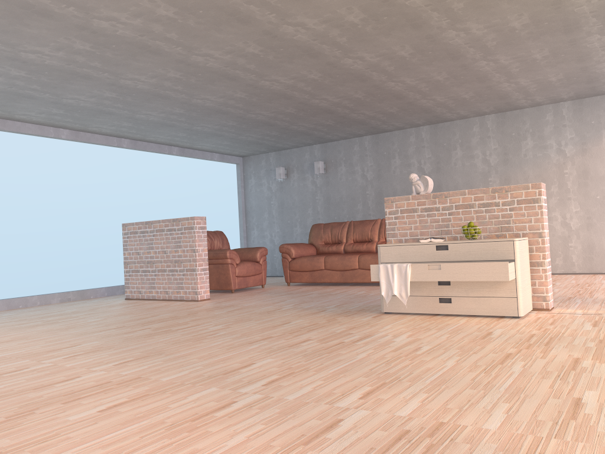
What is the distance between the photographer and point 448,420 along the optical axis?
6.27ft

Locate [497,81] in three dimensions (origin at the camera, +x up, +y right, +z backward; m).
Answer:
(1.75, 2.34, -6.29)

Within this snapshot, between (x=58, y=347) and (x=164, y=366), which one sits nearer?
(x=164, y=366)

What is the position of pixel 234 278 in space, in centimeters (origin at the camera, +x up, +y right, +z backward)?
(-72, -95, -738)

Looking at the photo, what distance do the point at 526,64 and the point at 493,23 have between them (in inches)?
55.1

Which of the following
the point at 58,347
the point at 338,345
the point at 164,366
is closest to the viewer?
the point at 164,366

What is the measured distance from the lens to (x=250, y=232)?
10719 millimetres

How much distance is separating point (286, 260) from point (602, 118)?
4904 mm

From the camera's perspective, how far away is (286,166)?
10.2 meters

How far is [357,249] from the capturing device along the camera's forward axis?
803 centimetres

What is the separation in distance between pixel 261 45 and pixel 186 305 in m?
3.05

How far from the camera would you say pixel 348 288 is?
7.12 meters

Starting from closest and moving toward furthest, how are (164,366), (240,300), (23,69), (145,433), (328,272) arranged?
(145,433) < (164,366) < (23,69) < (240,300) < (328,272)

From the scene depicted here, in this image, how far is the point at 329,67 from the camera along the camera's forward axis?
5445mm

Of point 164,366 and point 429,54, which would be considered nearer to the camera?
point 164,366

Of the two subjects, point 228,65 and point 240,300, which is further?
point 240,300

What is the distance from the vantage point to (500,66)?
5.73 metres

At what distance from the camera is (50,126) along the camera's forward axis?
7354mm

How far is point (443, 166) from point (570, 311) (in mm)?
4596

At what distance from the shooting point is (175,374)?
9.25 ft

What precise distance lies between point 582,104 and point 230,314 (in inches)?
228

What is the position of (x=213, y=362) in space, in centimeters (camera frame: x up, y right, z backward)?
(-79, -52, -307)

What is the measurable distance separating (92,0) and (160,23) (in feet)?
1.89
